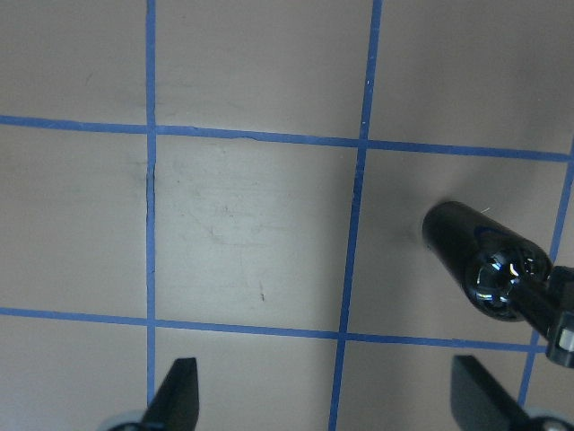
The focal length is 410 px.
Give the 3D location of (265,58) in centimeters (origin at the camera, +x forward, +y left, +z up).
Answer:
(45.4, 2.8, 17.1)

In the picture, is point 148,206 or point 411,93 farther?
point 148,206

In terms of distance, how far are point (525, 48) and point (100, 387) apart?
0.65 metres

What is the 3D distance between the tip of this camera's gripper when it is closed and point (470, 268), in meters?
0.23

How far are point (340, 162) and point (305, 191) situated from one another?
0.05 meters

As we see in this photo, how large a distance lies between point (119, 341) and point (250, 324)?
16.9 cm

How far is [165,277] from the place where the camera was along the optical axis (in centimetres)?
50.8

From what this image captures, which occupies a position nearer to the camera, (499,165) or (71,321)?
(499,165)

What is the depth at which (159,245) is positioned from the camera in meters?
0.50

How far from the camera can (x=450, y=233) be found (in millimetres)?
400

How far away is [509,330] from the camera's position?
516mm

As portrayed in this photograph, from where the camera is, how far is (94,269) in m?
0.51

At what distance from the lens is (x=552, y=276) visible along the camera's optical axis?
0.959 ft

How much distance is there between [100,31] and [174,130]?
0.13m

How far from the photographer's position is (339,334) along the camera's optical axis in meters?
0.52

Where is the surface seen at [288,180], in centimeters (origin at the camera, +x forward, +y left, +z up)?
(48.1, 0.3, 4.0)

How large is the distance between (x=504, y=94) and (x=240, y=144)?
29.8 cm

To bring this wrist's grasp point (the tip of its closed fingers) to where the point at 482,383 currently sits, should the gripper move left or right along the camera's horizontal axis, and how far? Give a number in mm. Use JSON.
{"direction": "right", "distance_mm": 45}

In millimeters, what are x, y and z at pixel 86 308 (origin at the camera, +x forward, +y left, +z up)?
(518, 255, -117)

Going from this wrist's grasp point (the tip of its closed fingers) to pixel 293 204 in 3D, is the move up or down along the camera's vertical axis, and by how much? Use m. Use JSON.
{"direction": "up", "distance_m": 0.071}

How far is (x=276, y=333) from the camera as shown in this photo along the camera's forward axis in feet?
1.71

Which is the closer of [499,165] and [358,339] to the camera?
[499,165]

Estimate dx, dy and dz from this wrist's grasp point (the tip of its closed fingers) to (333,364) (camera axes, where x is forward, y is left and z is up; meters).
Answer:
(0.369, -0.042, -0.132)

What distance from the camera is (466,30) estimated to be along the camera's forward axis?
0.45 m

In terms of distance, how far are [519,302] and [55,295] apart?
509 mm
